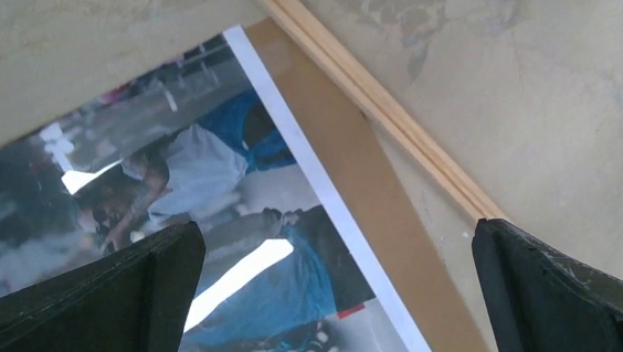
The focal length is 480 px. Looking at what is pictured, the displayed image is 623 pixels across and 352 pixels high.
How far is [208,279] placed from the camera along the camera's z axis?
39.2 centimetres

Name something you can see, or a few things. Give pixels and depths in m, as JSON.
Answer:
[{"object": "panel", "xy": [376, 222], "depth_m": 0.393}]

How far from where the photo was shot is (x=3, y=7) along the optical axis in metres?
0.400

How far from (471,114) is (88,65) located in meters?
0.319

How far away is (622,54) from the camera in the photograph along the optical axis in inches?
15.67

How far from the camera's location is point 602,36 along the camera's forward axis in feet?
1.307

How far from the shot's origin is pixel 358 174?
0.394 m

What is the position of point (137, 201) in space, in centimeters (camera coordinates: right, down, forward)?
(-13.6, 1.9, 39.3)

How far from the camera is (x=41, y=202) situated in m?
0.393

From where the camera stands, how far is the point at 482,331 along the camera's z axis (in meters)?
0.391

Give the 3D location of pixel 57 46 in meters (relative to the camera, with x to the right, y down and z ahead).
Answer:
(-0.203, -0.104, 0.399)

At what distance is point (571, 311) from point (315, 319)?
12.74 inches

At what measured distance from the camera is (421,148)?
39.6 cm

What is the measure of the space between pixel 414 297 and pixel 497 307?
0.270 meters

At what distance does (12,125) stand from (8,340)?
381 mm
